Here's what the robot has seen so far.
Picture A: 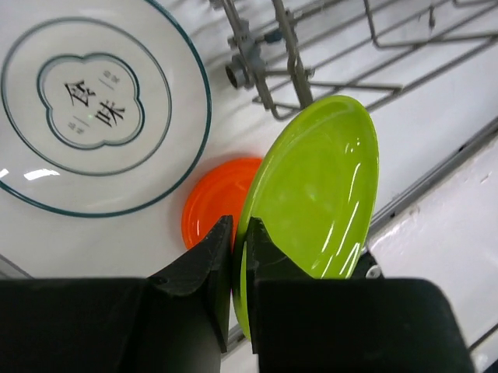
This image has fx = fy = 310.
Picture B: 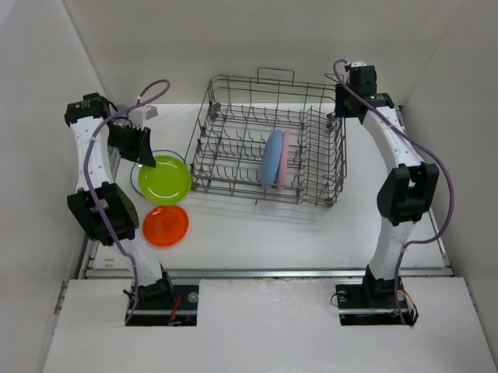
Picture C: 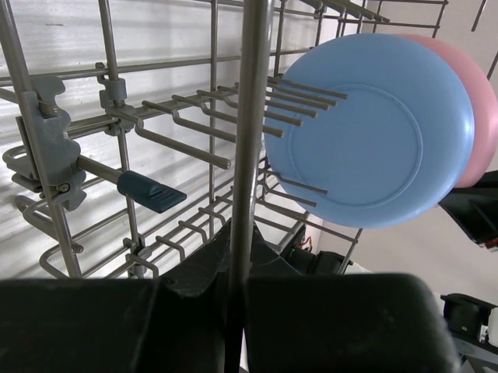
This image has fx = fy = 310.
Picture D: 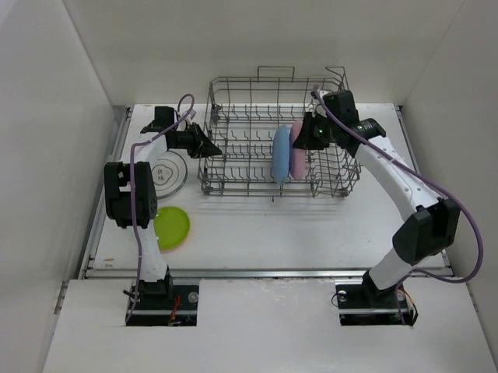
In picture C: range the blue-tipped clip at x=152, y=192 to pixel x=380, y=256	918 mm
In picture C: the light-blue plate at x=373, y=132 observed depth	278 mm
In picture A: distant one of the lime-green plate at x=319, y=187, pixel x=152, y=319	the lime-green plate at x=319, y=187
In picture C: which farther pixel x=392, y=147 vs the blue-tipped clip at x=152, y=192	pixel x=392, y=147
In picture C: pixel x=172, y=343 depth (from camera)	47 mm
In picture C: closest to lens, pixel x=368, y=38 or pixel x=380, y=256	pixel x=368, y=38
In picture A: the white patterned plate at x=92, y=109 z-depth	269 mm
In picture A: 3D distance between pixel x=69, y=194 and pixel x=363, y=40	357 mm
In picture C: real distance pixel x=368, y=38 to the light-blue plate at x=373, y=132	81 mm
